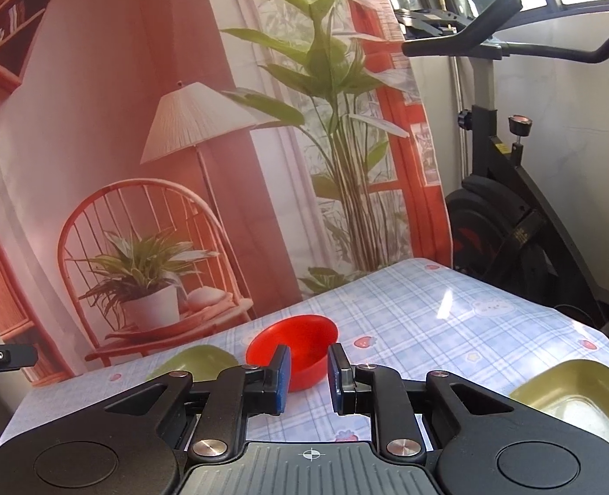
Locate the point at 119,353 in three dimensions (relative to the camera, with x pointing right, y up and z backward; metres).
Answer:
(-0.461, -0.254, -0.696)

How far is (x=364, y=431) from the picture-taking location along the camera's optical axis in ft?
0.945

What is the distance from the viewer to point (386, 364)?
37.0cm

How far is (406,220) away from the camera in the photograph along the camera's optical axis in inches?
28.78

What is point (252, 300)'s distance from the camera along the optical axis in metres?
0.737

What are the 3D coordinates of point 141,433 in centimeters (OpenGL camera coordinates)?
(-3.4, -3.8, -5.4)

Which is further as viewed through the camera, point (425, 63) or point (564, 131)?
point (425, 63)

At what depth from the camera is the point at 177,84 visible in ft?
1.824

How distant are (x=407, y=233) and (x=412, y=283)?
9.51 inches

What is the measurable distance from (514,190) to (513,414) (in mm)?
723

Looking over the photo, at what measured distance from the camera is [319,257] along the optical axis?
73.6 cm

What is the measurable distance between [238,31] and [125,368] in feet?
2.266

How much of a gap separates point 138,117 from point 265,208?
1.072ft

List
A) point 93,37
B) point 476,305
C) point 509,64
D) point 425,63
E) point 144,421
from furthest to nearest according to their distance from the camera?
point 425,63, point 509,64, point 93,37, point 476,305, point 144,421

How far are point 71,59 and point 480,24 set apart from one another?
0.742m

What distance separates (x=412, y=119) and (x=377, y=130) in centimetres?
9.2

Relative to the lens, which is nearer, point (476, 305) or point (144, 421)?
point (144, 421)

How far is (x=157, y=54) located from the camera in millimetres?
527

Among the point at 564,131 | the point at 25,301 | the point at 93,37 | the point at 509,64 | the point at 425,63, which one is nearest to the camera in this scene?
the point at 93,37

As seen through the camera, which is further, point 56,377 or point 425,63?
point 425,63

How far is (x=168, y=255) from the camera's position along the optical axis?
25.76 inches

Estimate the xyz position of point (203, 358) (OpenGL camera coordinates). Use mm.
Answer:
(-153, -164, -458)

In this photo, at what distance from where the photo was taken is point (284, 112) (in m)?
0.622
